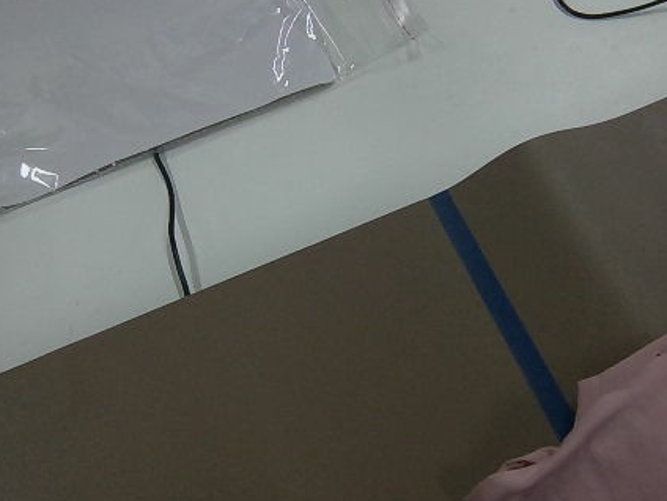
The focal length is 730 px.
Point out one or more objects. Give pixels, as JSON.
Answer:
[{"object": "clear plastic bag", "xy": [134, 49]}, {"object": "black cable", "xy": [172, 224]}]

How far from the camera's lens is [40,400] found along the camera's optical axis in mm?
340

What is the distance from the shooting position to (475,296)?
12.66 inches

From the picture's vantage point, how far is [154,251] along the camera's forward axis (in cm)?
50.3

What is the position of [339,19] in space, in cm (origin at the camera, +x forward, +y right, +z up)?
(58.3, 0.5, 18.3)

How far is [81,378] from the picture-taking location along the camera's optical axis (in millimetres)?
341

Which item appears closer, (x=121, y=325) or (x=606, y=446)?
(x=606, y=446)

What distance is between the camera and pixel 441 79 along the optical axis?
531 millimetres

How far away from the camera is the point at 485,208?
342mm

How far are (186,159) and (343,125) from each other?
11.8 centimetres

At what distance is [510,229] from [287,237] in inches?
7.47

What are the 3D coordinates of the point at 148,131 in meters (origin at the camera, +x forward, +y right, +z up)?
(0.557, -0.138, 0.089)

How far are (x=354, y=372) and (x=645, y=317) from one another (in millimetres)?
125

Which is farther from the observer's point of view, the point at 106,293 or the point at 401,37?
the point at 401,37

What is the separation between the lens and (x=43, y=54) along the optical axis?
61.9 cm

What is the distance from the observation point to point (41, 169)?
559 mm

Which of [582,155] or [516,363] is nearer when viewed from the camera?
[516,363]

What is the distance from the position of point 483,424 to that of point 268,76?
13.99 inches
